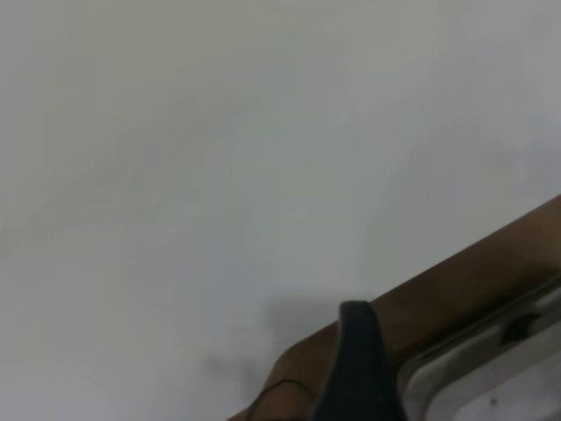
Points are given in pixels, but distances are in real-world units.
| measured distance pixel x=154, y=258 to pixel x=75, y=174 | 9.9 centimetres |
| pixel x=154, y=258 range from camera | 42.8 centimetres |
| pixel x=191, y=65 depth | 45.5 centimetres |
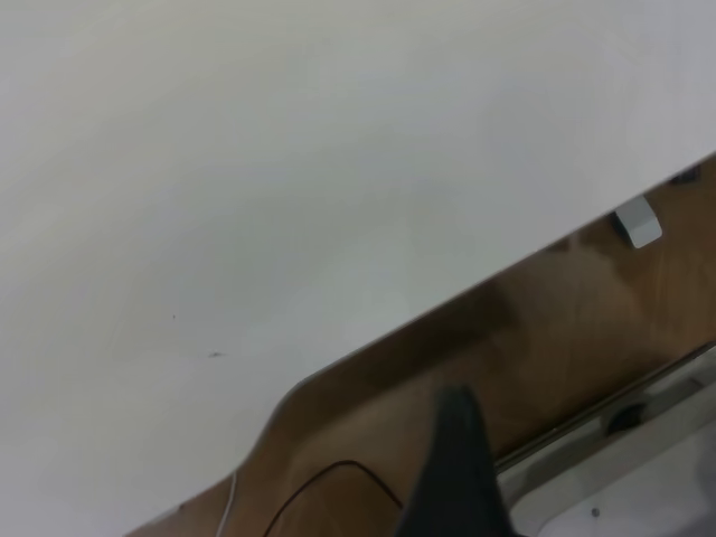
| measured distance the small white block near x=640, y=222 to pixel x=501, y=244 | 96.8 centimetres |
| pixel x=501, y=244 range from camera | 34.1 centimetres |
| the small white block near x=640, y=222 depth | 121.2 centimetres |
